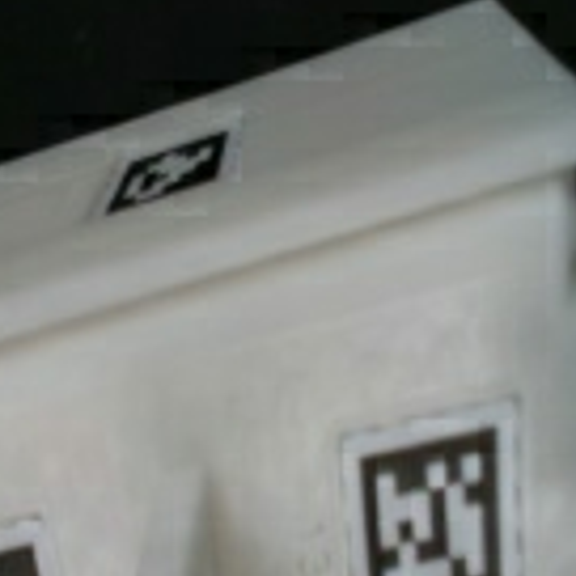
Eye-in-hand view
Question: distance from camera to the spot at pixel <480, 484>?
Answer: Roughly 0.101 meters from the viewpoint.

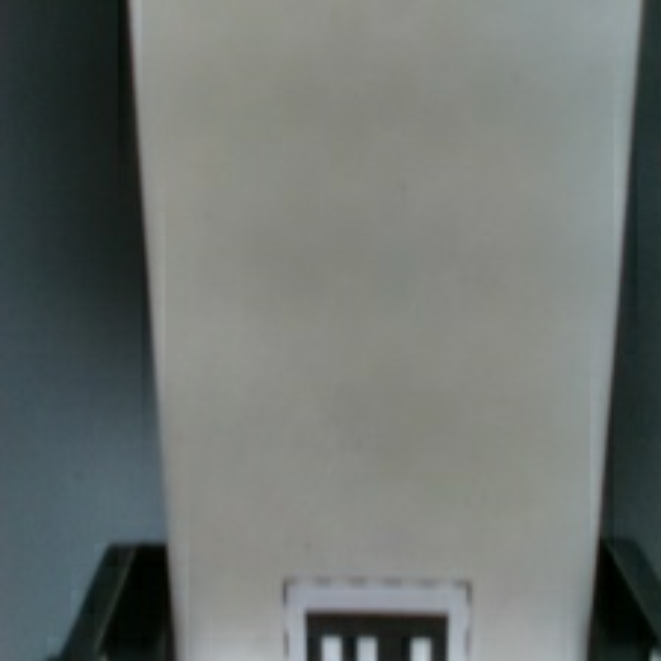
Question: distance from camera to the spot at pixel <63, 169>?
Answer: Roughly 0.106 meters from the viewpoint.

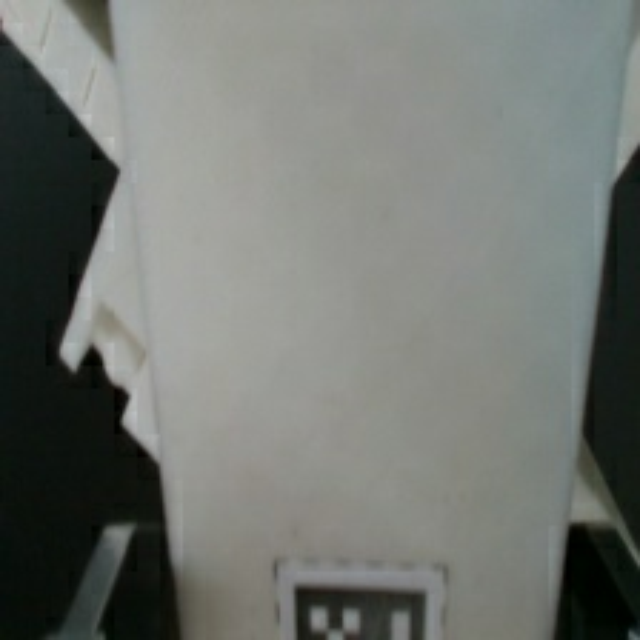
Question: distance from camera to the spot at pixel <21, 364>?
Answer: Roughly 0.250 meters from the viewpoint.

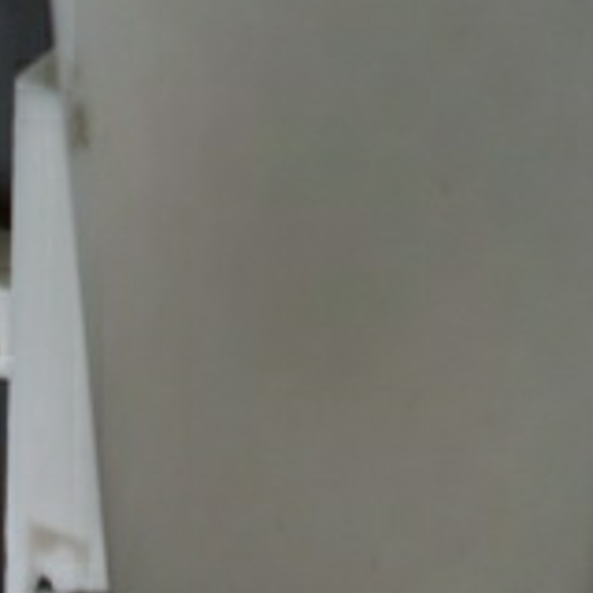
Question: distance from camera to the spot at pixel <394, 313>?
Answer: Roughly 0.064 meters from the viewpoint.

